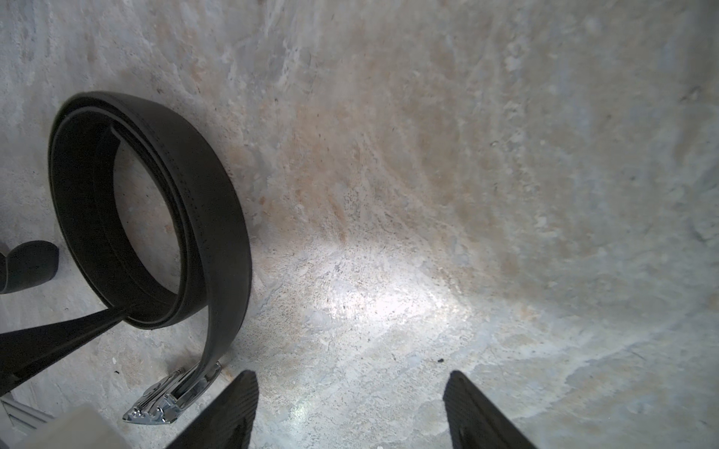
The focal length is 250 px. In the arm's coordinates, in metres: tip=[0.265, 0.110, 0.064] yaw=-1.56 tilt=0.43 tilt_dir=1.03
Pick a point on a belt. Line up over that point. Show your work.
Belt: pixel (86, 200)
Going straight down, the gripper lands at: (387, 306)
Gap right in the image: about -0.238 m
Gap up in the image: about 0.049 m
Image right, in the arm's axes = (cos(yaw), sin(yaw)) = (cos(-1.56), sin(-1.56)) = (0.011, -1.000)
Image up, in the arm's axes = (-sin(yaw), cos(yaw)) = (1.000, 0.011)
Move = gap right * image right + gap up * image up = -0.238 * (0.011, -1.000) + 0.049 * (1.000, 0.011) = (0.046, 0.239) m
New position = tip + move = (0.265, 0.110) + (0.046, 0.239) = (0.311, 0.349) m
Distance to move = sqrt(0.046^2 + 0.239^2) = 0.243 m
Lined up before moving (within 0.02 m)? 0.243 >= 0.02, so no
